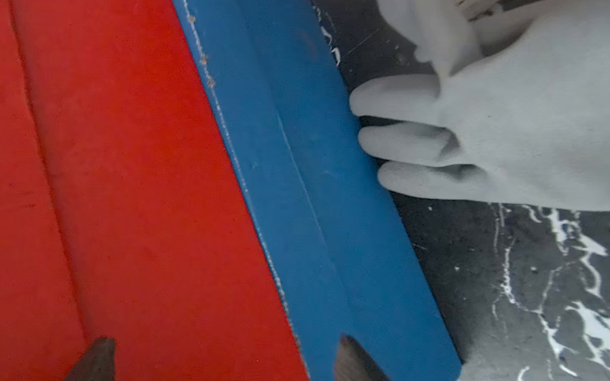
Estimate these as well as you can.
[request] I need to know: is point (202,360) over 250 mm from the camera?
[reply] No.
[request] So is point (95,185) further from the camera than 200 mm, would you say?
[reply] No.
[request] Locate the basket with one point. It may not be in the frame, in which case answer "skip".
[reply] skip
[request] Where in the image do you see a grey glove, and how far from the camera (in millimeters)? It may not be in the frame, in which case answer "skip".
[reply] (593,129), 168 mm
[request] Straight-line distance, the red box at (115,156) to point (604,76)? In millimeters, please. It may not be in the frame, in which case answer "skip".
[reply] 184
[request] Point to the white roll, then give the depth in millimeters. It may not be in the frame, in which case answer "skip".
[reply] skip
